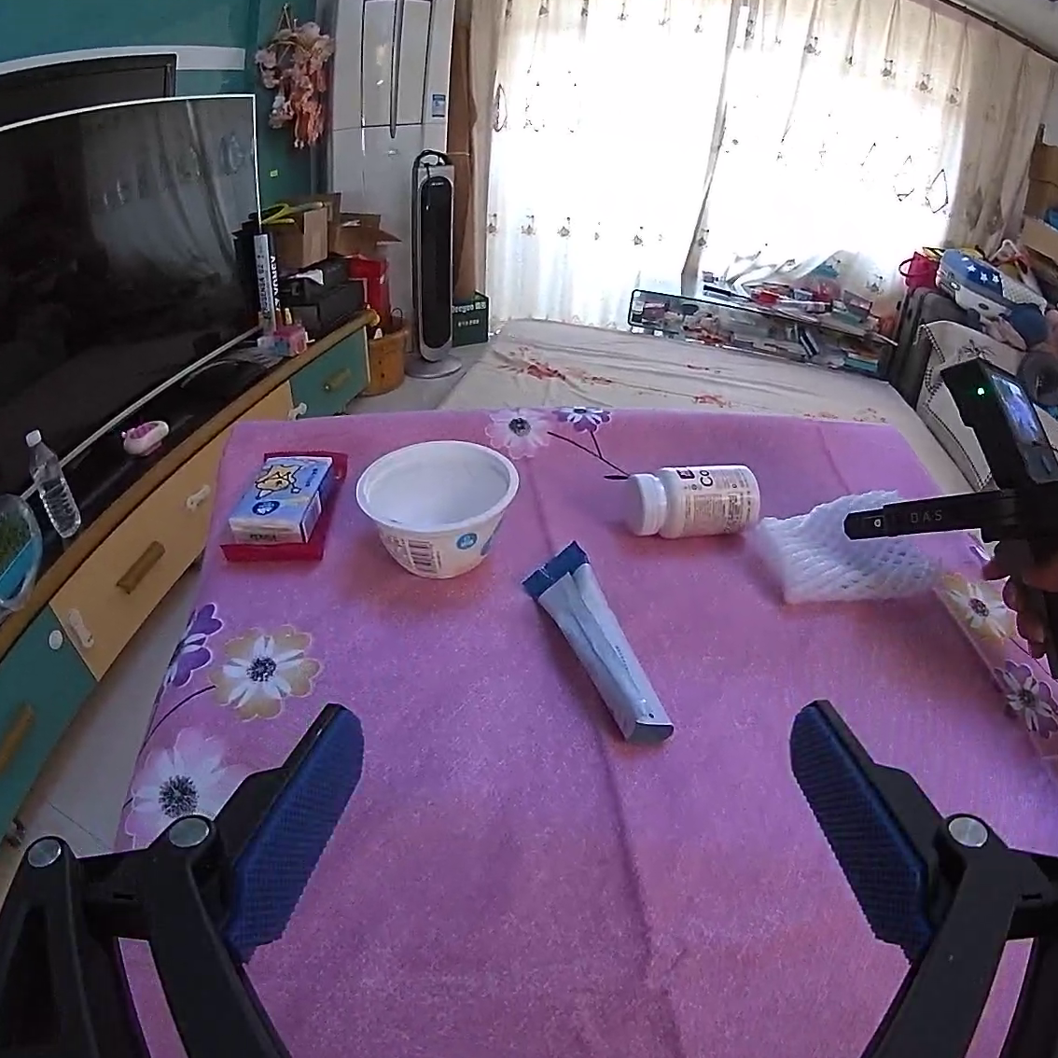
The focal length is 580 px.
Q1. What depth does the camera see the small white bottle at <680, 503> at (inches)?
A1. The camera is 14.0 in from the small white bottle at <680, 503>.

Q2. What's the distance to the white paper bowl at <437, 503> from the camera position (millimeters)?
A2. 354 mm or so.

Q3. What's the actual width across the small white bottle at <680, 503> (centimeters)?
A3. Close to 4.5 cm.

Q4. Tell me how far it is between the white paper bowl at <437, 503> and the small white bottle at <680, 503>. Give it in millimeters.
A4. My estimate is 153 mm.

